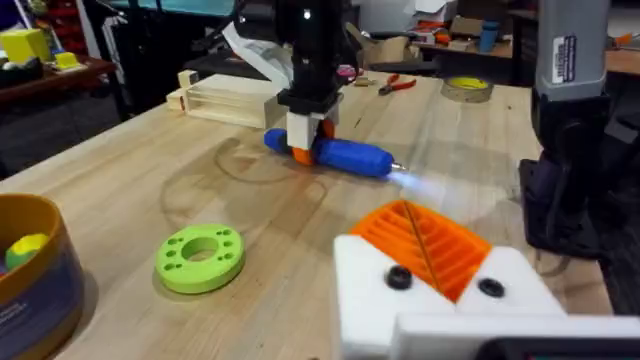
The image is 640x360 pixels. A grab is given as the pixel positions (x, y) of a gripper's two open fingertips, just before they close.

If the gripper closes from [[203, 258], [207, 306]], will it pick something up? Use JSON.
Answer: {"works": true}

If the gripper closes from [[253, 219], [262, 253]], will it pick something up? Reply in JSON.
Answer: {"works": false, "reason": "misses"}

